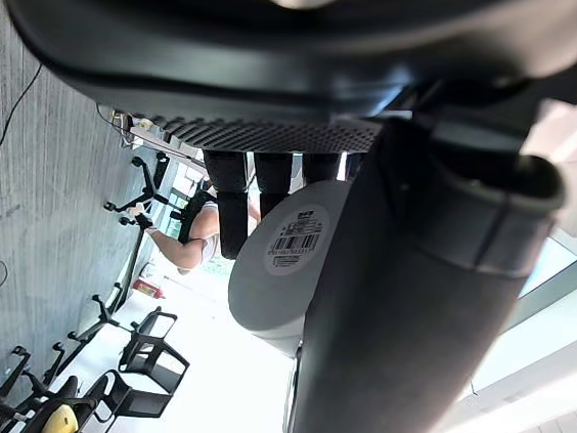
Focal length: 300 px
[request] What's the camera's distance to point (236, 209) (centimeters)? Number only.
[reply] 14.7
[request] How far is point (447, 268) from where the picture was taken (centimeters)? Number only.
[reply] 4.4
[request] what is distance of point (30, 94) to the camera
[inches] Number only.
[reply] 42.8
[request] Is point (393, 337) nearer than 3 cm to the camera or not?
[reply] no
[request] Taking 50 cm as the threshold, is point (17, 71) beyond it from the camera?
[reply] yes
